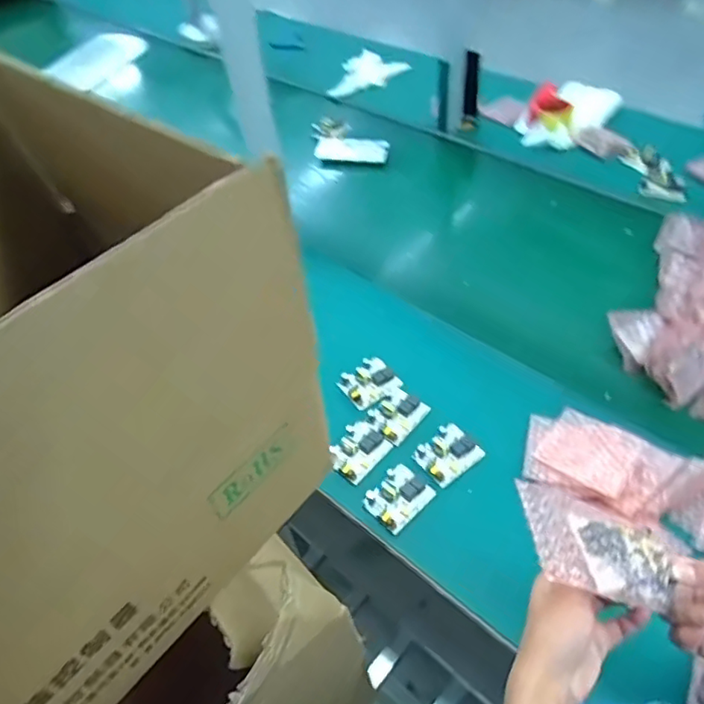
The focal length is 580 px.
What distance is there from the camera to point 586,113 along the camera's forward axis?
4.766 feet

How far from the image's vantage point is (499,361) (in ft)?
3.151

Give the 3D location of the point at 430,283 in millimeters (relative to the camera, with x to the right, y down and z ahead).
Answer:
(149, -131, 1096)

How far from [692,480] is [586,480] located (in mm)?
133

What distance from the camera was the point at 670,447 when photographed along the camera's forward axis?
757 millimetres

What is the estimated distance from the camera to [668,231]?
3.504 ft

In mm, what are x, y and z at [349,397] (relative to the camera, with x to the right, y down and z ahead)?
(-4, 70, 876)

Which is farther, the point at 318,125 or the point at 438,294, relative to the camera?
the point at 318,125

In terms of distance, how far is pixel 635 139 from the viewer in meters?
1.293

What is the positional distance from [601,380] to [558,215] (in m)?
0.413

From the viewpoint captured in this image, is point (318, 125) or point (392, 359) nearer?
point (392, 359)

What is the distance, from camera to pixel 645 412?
0.840 meters

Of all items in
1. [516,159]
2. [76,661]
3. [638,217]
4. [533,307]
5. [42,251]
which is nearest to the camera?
[76,661]

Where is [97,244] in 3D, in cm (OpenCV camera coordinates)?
(-29.8, -12.6, 67.5)

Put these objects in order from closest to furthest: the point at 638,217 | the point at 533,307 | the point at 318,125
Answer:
the point at 533,307 → the point at 638,217 → the point at 318,125

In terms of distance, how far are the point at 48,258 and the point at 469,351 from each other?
2.099ft

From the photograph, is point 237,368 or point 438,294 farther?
point 438,294

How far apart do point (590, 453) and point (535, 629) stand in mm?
362

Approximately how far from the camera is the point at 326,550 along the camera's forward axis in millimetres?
1118

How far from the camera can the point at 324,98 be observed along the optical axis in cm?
157.5

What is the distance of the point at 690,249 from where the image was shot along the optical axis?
101.6 centimetres

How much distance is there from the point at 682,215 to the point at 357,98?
0.909 m

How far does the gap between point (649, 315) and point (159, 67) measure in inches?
74.93
